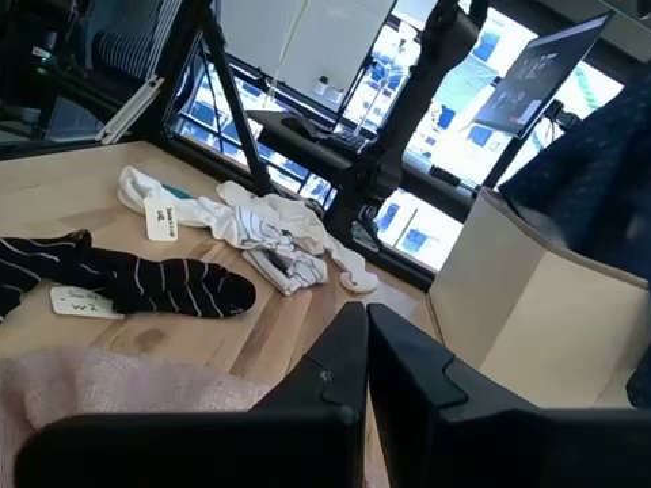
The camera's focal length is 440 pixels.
**Please tell me the depth of point (442, 107) as seen from the camera. In centimeters, please.**
about 329 cm

**Please tell me the depth of point (151, 25) as seen from the camera. In centimeters, please.**
about 254 cm

**Please tell me the depth of point (65, 240) as seen from the camera. In centimeters, please.**
about 38 cm

**Please tell me the depth of point (197, 166) as seen from the camera. In centimeters, please.**
about 77 cm

**Please tell me the depth of point (431, 343) as seen from the camera. In centimeters, please.**
about 8 cm

**Please tell me the depth of point (220, 113) as seen from the camera. In centimeters, please.**
about 75 cm

